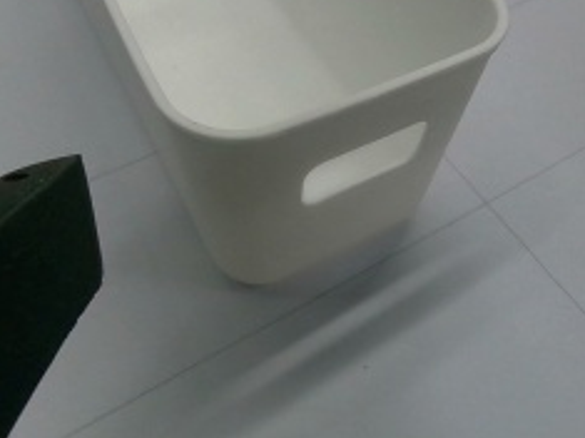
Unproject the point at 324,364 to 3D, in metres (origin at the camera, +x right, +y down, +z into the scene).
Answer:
(0.011, 0.050, 0.186)

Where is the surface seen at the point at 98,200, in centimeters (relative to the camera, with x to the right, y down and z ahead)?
(-7.8, -0.7, 22.3)

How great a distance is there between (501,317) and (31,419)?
6.46 inches

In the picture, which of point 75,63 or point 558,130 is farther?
point 75,63

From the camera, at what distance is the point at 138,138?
0.240 meters

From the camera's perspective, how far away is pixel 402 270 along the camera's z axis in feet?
0.672

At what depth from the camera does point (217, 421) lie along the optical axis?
0.176 m

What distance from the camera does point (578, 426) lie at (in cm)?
17.3

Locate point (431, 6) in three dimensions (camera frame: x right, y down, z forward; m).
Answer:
(0.044, -0.068, 0.169)

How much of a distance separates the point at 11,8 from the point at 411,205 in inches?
9.11

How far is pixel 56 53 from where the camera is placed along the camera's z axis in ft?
0.880

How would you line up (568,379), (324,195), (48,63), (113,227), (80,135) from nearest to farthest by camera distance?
1. (324,195)
2. (568,379)
3. (113,227)
4. (80,135)
5. (48,63)

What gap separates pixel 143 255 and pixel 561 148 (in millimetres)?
186

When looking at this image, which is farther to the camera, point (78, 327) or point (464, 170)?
point (464, 170)

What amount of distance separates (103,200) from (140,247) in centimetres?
2.8

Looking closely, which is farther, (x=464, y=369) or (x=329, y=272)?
(x=329, y=272)

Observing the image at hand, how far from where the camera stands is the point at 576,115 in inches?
9.72

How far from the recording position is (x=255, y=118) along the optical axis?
0.244 metres

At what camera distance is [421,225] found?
8.49 inches

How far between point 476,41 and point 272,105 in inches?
4.51

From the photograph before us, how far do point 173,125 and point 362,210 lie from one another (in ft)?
0.256

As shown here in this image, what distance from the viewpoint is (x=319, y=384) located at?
18.2 cm

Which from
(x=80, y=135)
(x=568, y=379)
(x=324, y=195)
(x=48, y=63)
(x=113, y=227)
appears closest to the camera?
(x=324, y=195)
